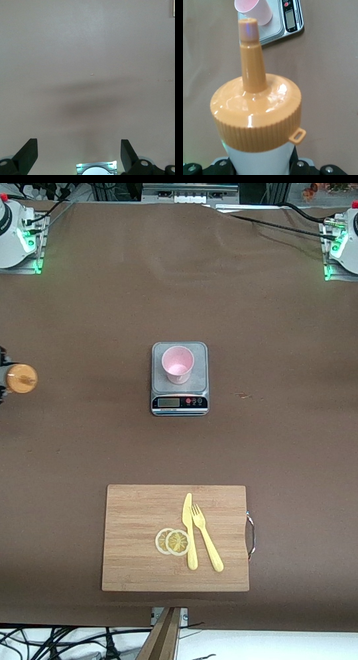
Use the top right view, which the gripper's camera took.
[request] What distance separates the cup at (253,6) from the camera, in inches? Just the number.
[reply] 16.0
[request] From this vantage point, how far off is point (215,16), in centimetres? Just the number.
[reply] 64.1
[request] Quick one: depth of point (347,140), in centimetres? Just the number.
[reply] 34.8
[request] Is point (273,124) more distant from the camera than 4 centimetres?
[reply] Yes
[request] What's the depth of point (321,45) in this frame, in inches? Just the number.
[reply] 16.3
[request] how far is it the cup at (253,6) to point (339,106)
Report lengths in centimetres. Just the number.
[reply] 31.9
